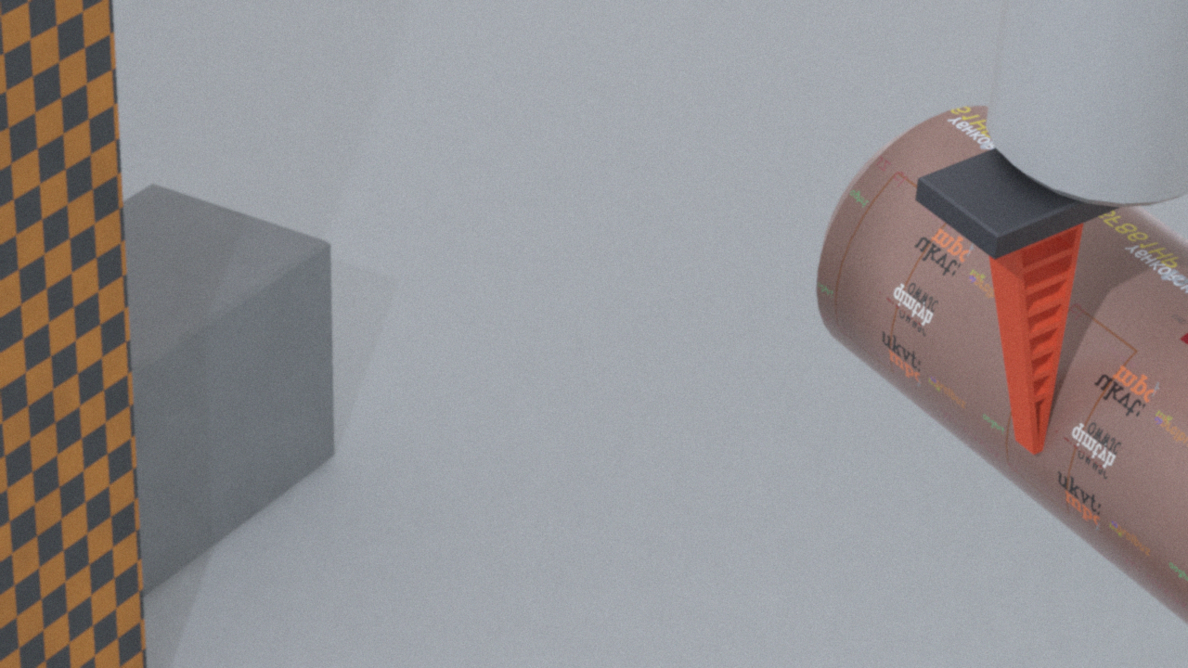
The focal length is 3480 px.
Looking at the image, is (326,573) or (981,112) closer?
(981,112)

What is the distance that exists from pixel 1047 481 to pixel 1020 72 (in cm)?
10.1

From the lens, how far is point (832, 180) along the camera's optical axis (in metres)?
3.312

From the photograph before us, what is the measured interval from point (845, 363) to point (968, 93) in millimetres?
564

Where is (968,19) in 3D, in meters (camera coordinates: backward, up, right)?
(-3.639, 0.330, 0.392)

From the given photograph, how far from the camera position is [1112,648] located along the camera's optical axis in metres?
2.648

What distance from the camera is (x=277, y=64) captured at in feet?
11.506

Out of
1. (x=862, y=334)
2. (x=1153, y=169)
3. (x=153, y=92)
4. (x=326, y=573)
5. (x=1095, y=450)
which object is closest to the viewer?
(x=1153, y=169)

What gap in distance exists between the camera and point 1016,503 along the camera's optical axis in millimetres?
2823

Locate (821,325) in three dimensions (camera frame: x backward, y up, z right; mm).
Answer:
(-3069, 8, 201)

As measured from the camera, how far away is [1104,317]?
697 millimetres

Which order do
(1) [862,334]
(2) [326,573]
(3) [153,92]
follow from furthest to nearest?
(3) [153,92] > (2) [326,573] > (1) [862,334]

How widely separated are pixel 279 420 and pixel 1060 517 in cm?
208.4

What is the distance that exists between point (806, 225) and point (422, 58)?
19.93 inches

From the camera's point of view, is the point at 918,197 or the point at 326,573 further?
the point at 326,573

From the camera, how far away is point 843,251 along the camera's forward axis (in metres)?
0.741

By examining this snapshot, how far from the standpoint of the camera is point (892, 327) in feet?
2.404

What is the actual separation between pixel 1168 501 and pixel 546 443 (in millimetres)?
2216

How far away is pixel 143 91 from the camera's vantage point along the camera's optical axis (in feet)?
11.308

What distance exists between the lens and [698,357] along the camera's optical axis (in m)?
3.015

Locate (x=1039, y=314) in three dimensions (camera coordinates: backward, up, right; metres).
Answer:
(-0.683, 0.004, 0.087)
